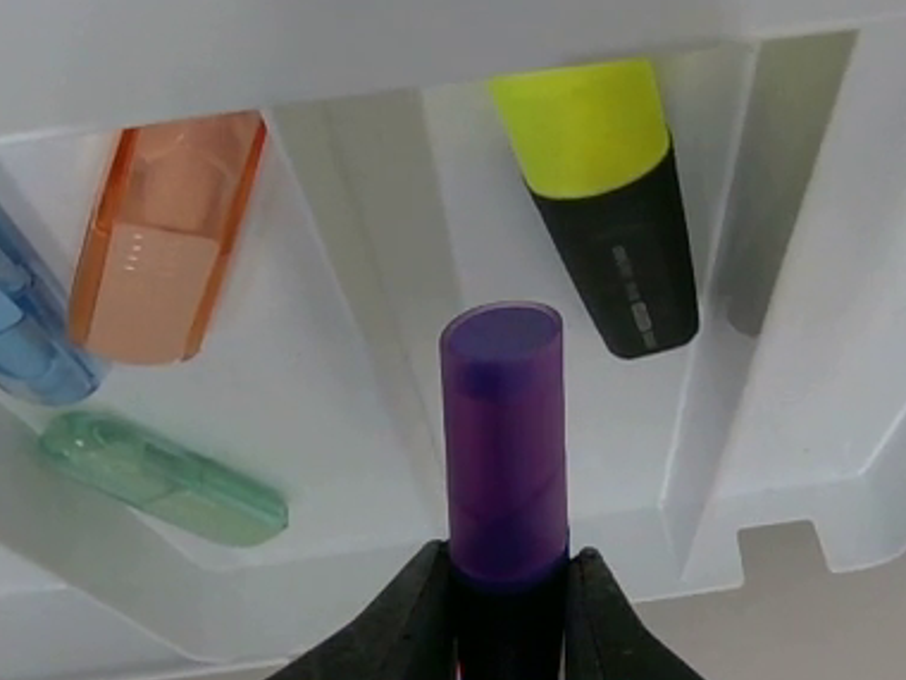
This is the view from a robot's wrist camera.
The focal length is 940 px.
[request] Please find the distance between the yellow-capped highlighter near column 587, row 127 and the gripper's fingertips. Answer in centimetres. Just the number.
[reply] 7.2
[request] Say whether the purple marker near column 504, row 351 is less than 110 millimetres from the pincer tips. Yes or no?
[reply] Yes
